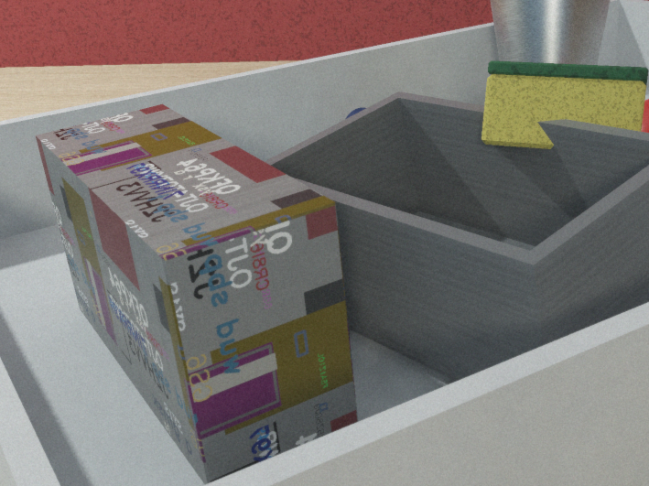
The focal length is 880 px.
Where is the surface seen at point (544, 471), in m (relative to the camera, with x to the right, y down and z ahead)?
(0.067, 0.070, 0.268)

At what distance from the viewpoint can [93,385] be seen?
0.392 meters

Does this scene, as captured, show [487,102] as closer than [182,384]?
No

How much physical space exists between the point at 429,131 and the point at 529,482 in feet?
0.767

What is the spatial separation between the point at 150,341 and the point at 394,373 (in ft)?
0.366

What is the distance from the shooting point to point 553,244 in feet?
1.001

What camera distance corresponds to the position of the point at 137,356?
0.363 metres

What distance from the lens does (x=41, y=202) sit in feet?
1.841

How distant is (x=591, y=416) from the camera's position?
27.1 cm

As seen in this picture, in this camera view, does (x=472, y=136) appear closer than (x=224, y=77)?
Yes

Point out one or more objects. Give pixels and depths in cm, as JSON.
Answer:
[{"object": "box", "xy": [206, 284], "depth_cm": 29.1}, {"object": "sponge", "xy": [558, 99], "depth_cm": 39.6}, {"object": "cup", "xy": [550, 21], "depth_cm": 61.1}, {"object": "bin", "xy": [502, 196], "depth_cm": 44.0}]

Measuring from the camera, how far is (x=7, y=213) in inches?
21.75

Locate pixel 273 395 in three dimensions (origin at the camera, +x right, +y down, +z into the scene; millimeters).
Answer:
(-19, 56, 322)

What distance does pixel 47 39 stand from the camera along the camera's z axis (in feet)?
3.358

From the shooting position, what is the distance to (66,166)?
374 millimetres

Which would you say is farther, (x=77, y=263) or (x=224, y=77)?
(x=224, y=77)

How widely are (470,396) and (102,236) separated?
0.175 metres

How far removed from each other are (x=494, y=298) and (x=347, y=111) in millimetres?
358
